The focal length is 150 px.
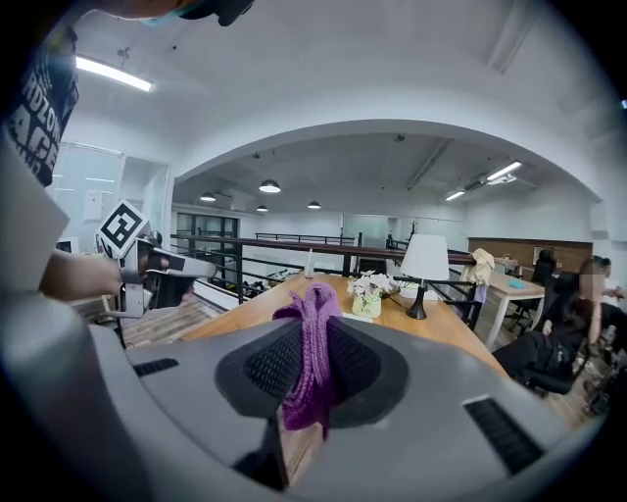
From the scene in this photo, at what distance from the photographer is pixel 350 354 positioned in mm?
74

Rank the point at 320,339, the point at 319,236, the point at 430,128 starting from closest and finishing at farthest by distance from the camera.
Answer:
the point at 320,339, the point at 430,128, the point at 319,236

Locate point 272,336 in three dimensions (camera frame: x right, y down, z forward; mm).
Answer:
(-23, 49, 73)

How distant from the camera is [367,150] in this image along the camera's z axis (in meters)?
3.125

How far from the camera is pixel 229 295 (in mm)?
2135

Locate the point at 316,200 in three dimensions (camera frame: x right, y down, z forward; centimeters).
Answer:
(10.0, -197.0, 603.7)

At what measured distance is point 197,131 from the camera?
80.86 inches

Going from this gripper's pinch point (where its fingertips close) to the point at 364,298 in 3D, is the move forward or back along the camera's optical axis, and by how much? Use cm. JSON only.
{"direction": "forward", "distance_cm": 43.9}

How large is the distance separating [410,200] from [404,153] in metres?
2.325

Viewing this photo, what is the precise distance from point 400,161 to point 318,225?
13.077ft

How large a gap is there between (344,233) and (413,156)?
380.9 cm

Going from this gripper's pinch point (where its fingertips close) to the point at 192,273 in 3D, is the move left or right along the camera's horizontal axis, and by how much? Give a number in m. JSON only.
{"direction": "left", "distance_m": 0.178}

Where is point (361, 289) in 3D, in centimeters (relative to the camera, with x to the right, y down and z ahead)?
(18.4, 16.6, 56.3)

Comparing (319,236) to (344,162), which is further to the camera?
(319,236)

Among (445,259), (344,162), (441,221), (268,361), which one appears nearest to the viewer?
(268,361)

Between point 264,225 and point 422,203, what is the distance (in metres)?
7.023

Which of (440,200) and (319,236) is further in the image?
(319,236)

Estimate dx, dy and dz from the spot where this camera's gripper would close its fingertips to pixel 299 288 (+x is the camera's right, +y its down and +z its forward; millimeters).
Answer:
(-87, 199, 789)

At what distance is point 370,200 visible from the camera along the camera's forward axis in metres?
5.296

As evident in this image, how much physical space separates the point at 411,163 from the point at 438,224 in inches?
100.19

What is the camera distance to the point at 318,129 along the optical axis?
1277 mm

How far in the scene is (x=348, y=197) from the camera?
556.6 centimetres

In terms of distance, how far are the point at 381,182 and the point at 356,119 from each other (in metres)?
4.198

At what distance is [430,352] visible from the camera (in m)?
0.048

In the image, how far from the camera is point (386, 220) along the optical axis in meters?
5.476

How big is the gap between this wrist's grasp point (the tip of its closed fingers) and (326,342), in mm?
24

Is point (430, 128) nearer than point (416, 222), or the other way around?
point (430, 128)
